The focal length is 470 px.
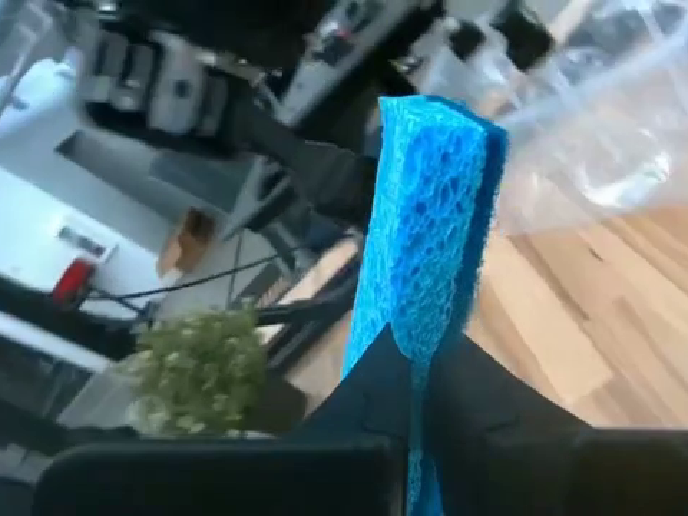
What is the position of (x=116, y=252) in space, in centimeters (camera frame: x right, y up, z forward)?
(-263.9, 5.8, 554.6)

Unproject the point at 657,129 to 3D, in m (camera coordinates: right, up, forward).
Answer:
(0.208, 0.085, 0.294)

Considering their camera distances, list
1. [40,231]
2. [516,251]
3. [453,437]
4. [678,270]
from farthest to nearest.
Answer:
[40,231] > [516,251] > [678,270] > [453,437]

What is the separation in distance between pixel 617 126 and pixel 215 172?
1517 millimetres

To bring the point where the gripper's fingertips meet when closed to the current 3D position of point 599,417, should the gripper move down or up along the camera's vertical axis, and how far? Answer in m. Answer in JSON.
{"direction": "down", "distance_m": 0.091}

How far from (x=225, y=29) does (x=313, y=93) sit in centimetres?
77.3

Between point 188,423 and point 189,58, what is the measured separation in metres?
0.400

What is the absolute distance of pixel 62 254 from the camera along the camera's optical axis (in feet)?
17.337

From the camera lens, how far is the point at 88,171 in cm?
555.3

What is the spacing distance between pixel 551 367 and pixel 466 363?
12.51 inches

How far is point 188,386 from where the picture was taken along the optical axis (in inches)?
19.22

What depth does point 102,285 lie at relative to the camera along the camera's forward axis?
5.480 metres

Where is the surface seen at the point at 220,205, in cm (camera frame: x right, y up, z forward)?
(-41.7, 17.7, 159.7)

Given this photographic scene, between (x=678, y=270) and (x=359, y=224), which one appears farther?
(x=359, y=224)

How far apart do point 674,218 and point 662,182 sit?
1.14 inches

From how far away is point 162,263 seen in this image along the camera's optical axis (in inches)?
222.13

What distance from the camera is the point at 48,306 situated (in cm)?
60.4

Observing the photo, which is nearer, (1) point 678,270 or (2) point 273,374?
(1) point 678,270

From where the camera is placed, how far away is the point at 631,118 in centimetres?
29.1

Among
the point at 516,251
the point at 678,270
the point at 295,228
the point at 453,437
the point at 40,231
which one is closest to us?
the point at 453,437

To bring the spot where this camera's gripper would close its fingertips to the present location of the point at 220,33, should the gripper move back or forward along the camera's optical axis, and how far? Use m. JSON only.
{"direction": "forward", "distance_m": 0.054}

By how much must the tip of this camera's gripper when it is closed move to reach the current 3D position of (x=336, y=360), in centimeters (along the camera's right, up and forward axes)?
(-2.6, -11.4, 49.7)

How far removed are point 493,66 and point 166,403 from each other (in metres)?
0.458

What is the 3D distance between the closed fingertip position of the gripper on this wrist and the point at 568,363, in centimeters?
29.1

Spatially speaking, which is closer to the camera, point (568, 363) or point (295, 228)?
point (568, 363)

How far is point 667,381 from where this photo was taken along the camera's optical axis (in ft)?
0.932

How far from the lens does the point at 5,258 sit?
5.026 m
